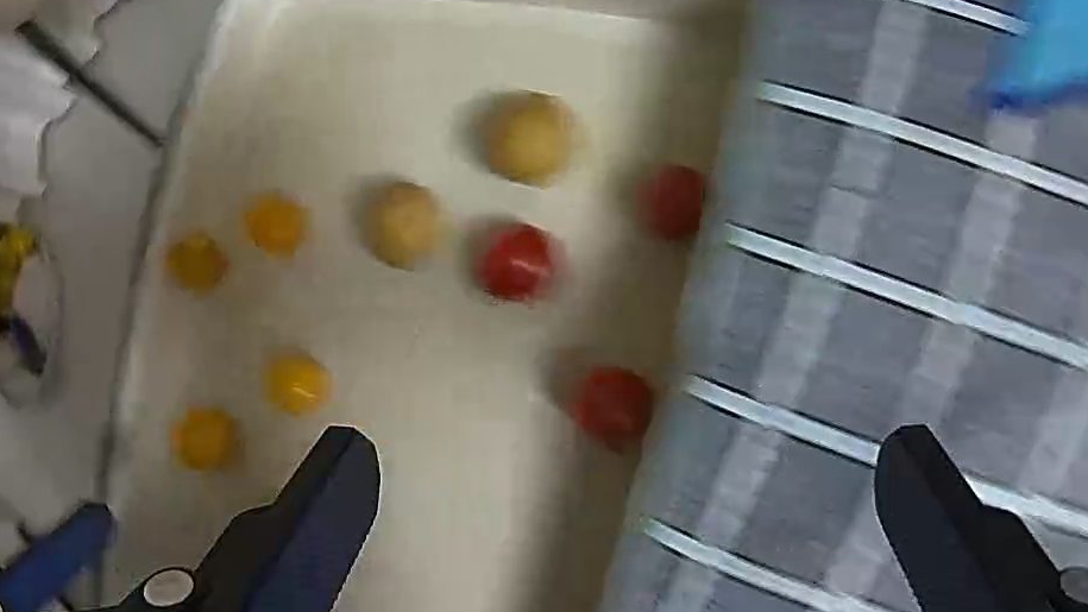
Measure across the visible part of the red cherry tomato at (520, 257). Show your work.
Physical size ~ 2.2 cm
Edge pixels: (502, 299), (534, 228)
Size in pixels = sqrt((534 - 502)**2 + (299 - 228)**2) = 78 px
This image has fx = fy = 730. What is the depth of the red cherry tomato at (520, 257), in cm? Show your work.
Distance = focal length * physical size / size in pixels = 730 * 2.2 / 78 = 20.6 cm
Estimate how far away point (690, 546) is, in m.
0.19
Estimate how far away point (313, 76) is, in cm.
25.8
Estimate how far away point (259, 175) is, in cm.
25.8
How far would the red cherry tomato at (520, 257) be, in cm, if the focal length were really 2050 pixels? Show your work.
Distance = focal length * physical size / size in pixels = 2050 * 2.2 / 78 = 57.8 cm
